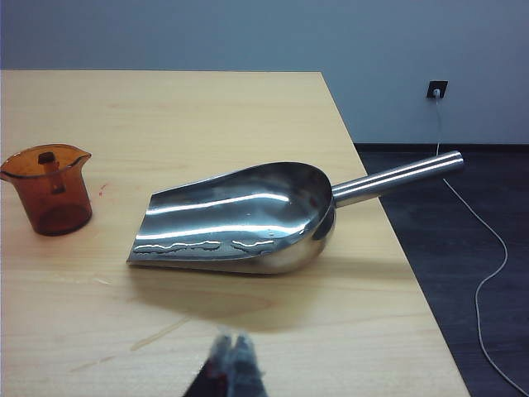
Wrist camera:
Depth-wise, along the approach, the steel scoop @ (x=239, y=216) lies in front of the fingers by 8.1 inches.
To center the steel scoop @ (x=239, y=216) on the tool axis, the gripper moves 0.8 inches to the left and 4.0 inches down.
